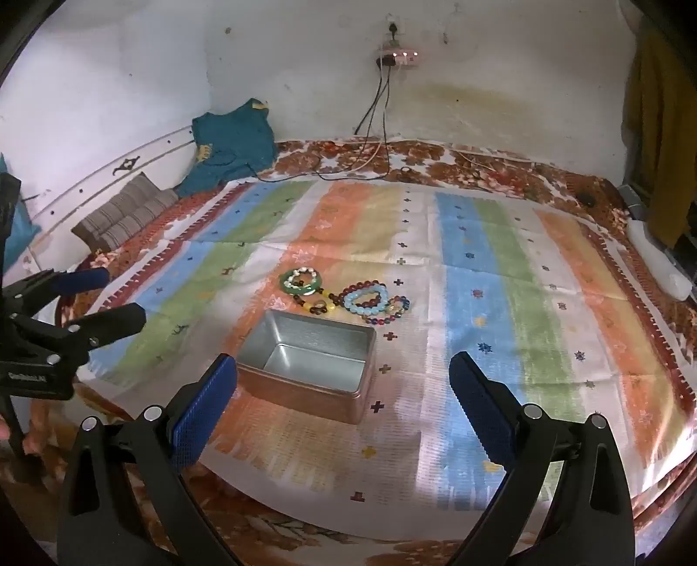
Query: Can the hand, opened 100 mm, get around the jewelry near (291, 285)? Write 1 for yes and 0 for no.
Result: 1
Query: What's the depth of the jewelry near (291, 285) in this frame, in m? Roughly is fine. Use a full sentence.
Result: The jewelry near (291, 285) has a depth from the camera of 0.45 m.
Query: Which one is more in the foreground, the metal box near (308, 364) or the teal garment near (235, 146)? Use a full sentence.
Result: In this photo, of the metal box near (308, 364) and the teal garment near (235, 146), the one closer to the camera is the metal box.
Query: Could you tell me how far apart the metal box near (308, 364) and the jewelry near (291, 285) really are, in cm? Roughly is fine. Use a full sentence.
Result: The distance from the metal box near (308, 364) to the jewelry near (291, 285) is 16 cm.
